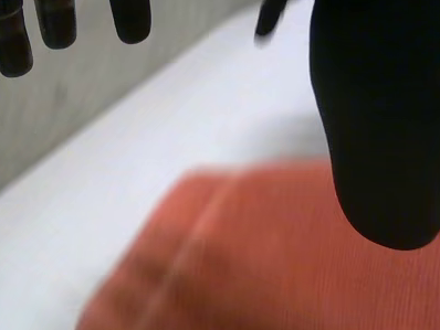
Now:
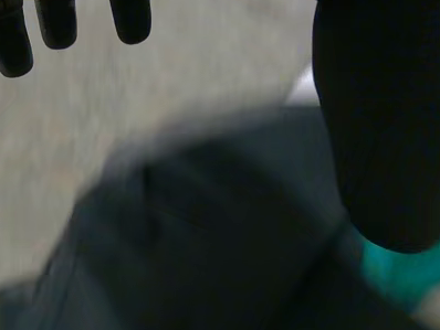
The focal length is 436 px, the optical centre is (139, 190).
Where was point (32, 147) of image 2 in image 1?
out of view
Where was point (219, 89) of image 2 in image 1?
out of view
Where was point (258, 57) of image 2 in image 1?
out of view
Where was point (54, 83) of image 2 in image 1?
out of view
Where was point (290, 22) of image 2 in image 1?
out of view
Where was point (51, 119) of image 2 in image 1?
out of view
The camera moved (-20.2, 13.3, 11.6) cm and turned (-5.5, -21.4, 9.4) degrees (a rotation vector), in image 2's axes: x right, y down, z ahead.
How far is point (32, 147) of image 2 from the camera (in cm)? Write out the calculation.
Match in image 1: out of view, so can't triangulate
Depth by eye ≈ 52.1 cm
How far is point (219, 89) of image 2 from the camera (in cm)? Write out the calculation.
Match in image 1: out of view, so can't triangulate
Depth by eye ≈ 57.1 cm
